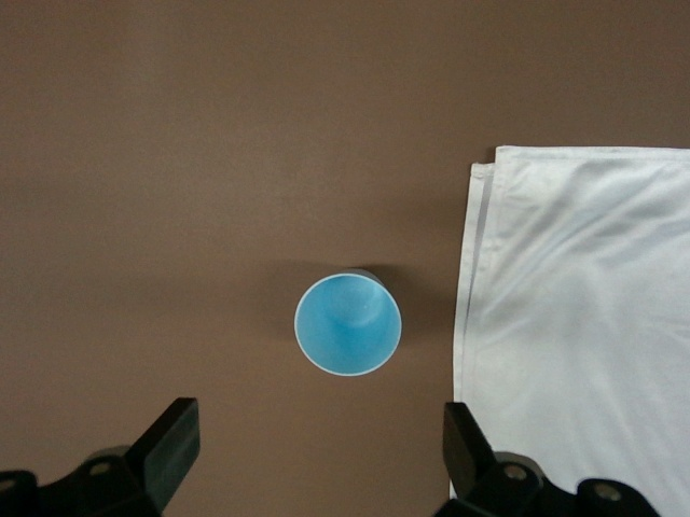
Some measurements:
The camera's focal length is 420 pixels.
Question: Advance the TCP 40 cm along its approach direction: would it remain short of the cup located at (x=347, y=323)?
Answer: No

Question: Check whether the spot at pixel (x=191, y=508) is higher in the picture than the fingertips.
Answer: No

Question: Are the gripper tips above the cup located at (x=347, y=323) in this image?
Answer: No

